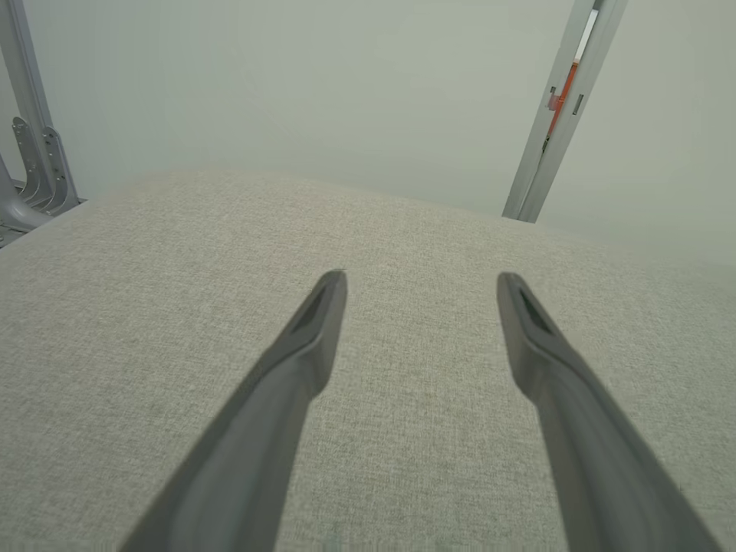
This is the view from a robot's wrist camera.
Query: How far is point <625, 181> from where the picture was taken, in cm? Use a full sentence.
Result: The range from the camera to point <625, 181> is 66.2 centimeters.
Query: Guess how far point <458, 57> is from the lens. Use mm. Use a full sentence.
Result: From the lens, point <458, 57> is about 605 millimeters away.
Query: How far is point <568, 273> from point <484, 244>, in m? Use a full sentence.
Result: The 3D distance between point <568, 273> and point <484, 244> comes to 0.086 meters.
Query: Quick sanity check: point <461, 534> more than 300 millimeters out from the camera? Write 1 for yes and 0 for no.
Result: 0
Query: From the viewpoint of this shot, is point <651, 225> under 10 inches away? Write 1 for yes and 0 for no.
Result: 0
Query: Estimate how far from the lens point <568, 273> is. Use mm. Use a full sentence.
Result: Relative to the camera, point <568, 273> sits at a depth of 343 millimeters.
